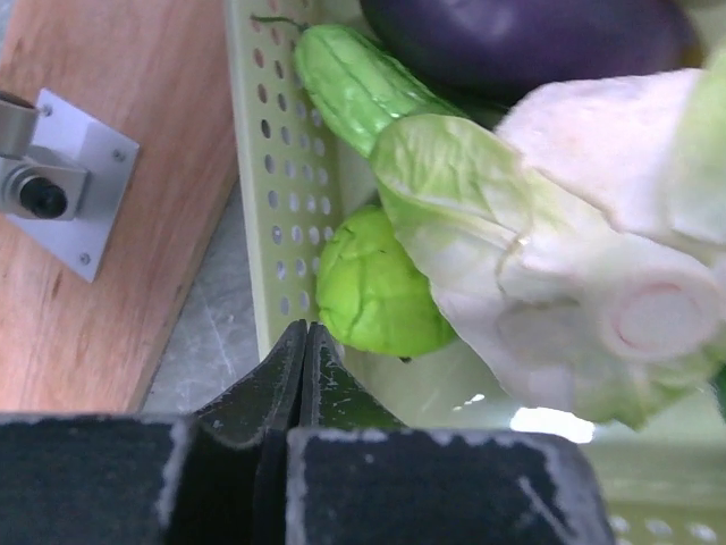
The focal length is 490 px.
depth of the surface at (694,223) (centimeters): 13.3
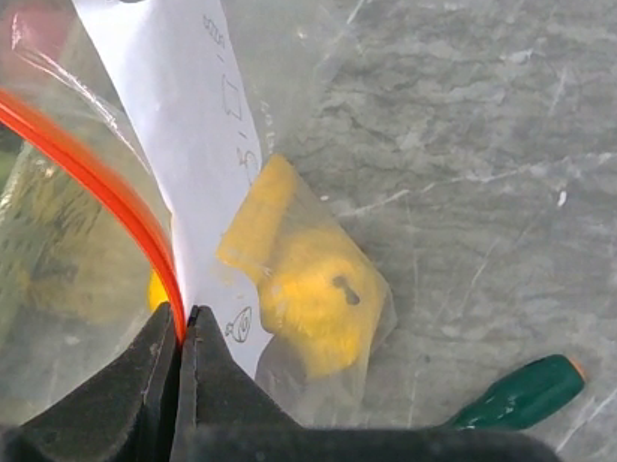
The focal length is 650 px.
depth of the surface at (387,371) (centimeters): 37.1
